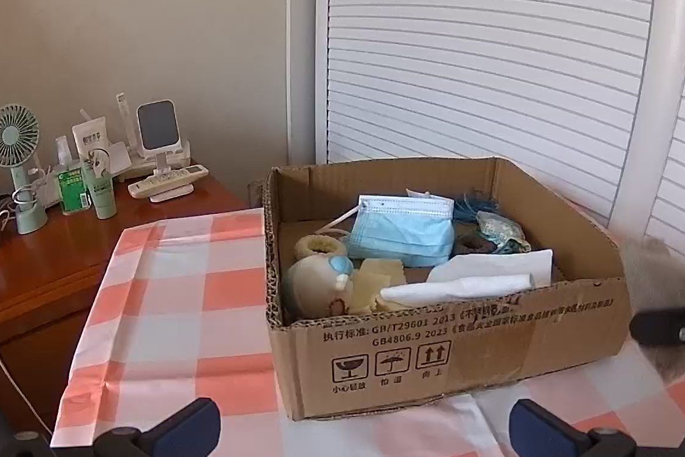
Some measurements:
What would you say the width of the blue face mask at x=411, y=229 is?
5.4 centimeters
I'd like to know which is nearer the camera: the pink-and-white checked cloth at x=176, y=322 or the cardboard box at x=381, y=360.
the cardboard box
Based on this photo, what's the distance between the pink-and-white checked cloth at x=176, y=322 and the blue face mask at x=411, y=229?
20.8 centimeters
